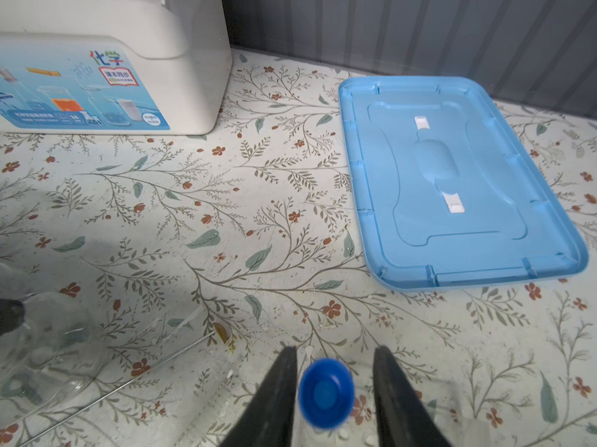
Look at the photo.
Q: If a robot correctly reported which side of the blue label at (74, 87) the lid at (465, 221) is on, what did it report, left or right?
A: Right.
Q: Setting something down next to the blue label at (74, 87) but not between the blue label at (74, 87) and the lid at (465, 221), which side of the blue label at (74, 87) should it go, right or left?
A: Left.
